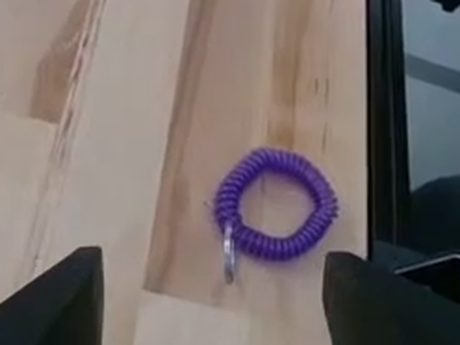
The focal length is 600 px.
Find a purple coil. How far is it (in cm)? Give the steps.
Position in the image: (275, 162)
Endpoints: (235, 167), (313, 246)
Span in the image = √((313 - 235)² + (246 - 167)²) = 111 px
True span ≈ 4.4 cm
Distance from the camera = focal length × true span / span in the image = 600 × 4.4 / 111 = 23.8 cm
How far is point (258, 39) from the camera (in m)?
0.28
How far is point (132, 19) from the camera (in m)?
0.27
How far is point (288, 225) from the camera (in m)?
0.25
